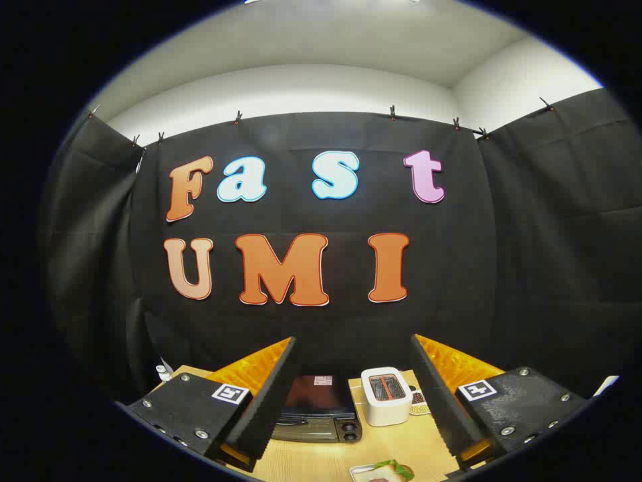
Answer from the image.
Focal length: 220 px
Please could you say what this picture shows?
It shows a gripper's view of a wooden table with small kitchen appliances and food, in front of a black curtain decorated with large colourful letters.
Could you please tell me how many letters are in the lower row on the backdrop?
Three letters.
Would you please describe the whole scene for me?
A wide fisheye view shows a black curtain backdrop with colourful letters spelling "Fast UMI" in two rows. Below it is a light wooden table holding a dark toaster oven, a white box-shaped appliance with a dark opening on top, and a dish with some food. Two dark gripper fingers with orange-yellow inner parts reach in from the lower left and right.
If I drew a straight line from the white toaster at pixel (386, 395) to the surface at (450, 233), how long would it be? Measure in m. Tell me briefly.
Around 0.719 metres.
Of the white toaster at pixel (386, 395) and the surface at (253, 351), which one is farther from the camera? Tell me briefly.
The surface at (253, 351).
